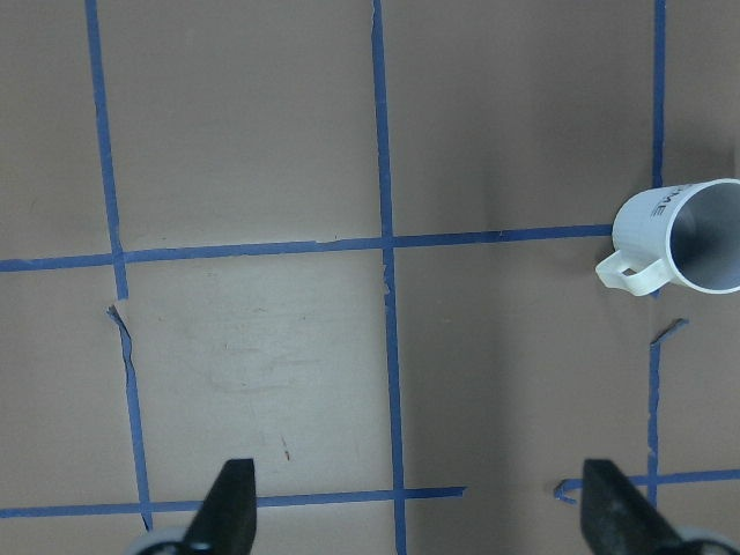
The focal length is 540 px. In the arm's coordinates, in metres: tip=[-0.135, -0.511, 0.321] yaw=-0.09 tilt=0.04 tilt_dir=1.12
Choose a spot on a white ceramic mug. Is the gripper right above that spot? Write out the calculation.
White ceramic mug: pixel (692, 231)
Where the gripper would land: (385, 315)
Gap right in the image ≈ 0.272 m
Gap up in the image ≈ 0.070 m
Image right, in the arm's axes = (cos(yaw), sin(yaw)) = (cos(-0.09), sin(-0.09)) = (0.996, -0.090)
Image up, in the arm's axes = (-sin(yaw), cos(yaw)) = (0.090, 0.996)
Move = gap right × image right + gap up × image up = 0.272 × (0.996, -0.090) + 0.070 × (0.090, 0.996) = (0.277, 0.045) m
Target = tip + move = (-0.135, -0.511) + (0.277, 0.045) = (0.142, -0.466) m
Distance to move = √(0.277² + 0.045²) = 0.281 m
Lined up (within 0.02 m)? 0.281 ≥ 0.02, so no
